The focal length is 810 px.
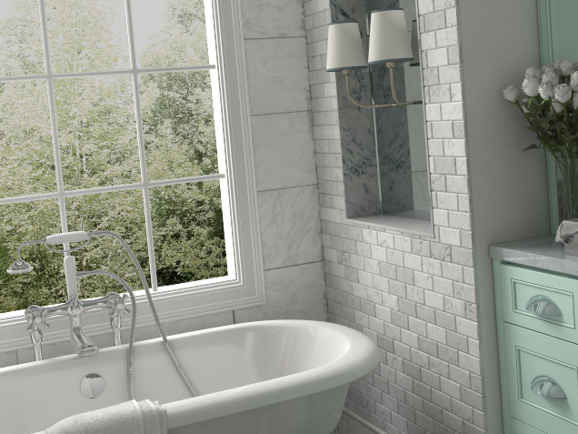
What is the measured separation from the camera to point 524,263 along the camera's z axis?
2.80 meters

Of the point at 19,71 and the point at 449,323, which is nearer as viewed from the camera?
the point at 449,323

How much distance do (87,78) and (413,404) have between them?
240 inches

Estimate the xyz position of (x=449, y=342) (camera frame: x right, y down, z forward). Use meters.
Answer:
(0.62, 0.48, 3.16)

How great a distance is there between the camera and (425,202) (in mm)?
3499

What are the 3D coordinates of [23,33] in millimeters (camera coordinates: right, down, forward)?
(-2754, -1899, 8152)

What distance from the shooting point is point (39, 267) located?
27.7 feet

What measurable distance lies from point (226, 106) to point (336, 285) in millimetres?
1019

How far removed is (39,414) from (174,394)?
0.55 metres

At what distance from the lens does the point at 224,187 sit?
3.86 metres

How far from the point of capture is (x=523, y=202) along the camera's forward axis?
9.92 feet

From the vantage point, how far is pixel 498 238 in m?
2.99

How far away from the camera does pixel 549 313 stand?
2708mm

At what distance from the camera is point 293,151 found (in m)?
3.94

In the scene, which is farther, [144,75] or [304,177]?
[144,75]

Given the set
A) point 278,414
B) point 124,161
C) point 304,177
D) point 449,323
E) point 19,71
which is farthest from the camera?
point 124,161

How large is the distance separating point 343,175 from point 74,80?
5450mm

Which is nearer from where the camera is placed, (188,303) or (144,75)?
(188,303)

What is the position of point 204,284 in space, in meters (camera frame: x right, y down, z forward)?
(-0.40, 0.32, 3.82)

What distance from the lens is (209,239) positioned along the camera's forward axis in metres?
9.21

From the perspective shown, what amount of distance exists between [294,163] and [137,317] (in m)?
1.05

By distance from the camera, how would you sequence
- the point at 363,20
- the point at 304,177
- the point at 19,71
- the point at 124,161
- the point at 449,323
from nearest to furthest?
the point at 449,323 → the point at 363,20 → the point at 304,177 → the point at 19,71 → the point at 124,161

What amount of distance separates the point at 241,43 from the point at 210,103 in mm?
5355
